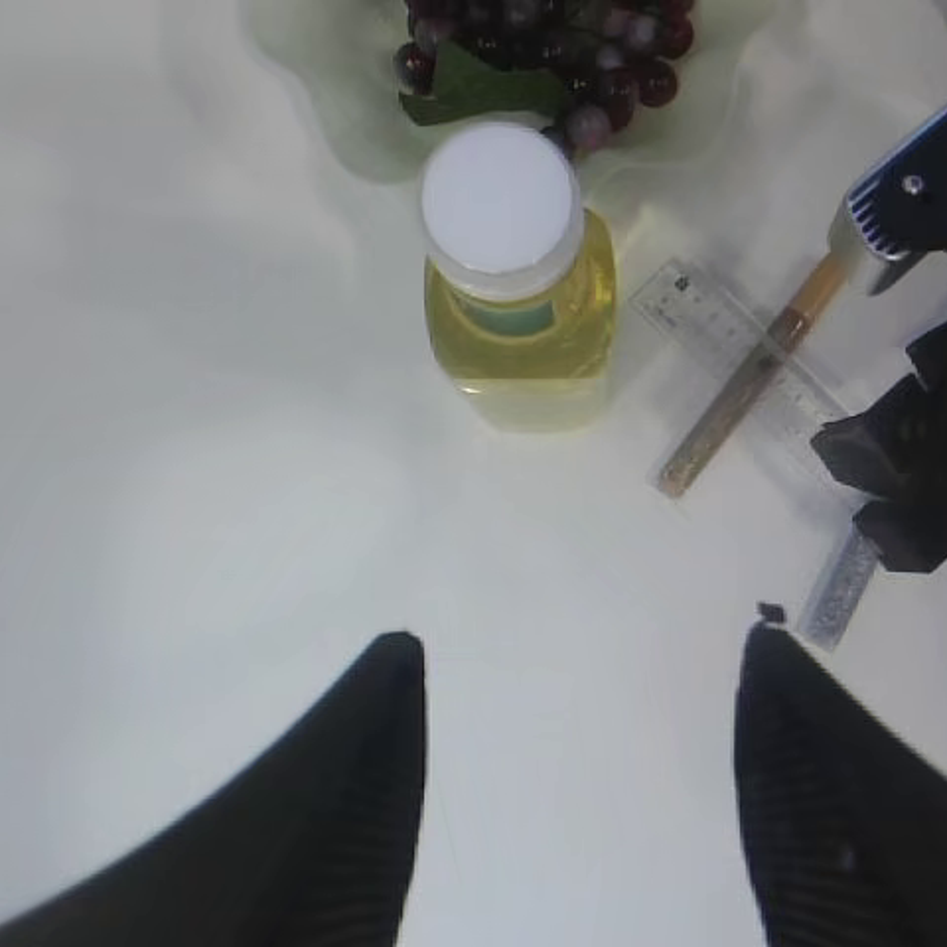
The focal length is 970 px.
Input: Going 0.053 m along the direction the fingers point: short of the bottle still? Yes or no?
Output: yes
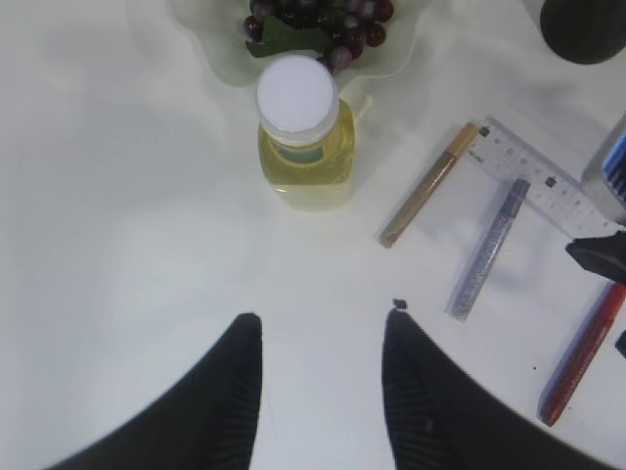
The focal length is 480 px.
Input: Going 0.3 m along the direction the fingers point: short of the bottle near 307,124 still? Yes or no?
Output: no
